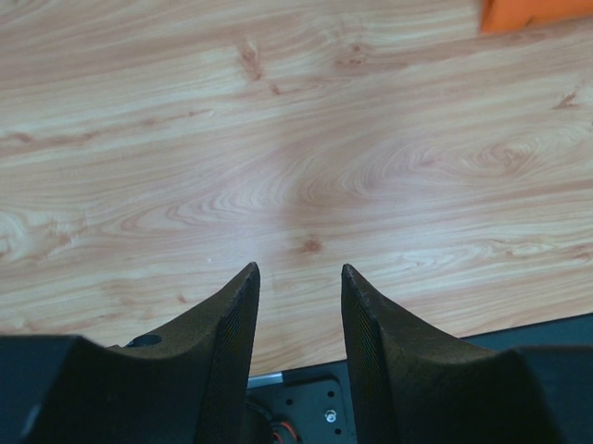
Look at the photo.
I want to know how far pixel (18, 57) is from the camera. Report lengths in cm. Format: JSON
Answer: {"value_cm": 30.4}
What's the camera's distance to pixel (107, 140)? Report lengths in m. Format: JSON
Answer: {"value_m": 0.315}
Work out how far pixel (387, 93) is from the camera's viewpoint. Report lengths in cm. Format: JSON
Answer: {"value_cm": 31.5}
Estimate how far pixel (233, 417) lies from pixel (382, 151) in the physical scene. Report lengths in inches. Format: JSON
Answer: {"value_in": 10.7}
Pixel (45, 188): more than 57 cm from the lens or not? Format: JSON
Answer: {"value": false}
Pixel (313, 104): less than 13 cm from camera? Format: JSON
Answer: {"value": false}
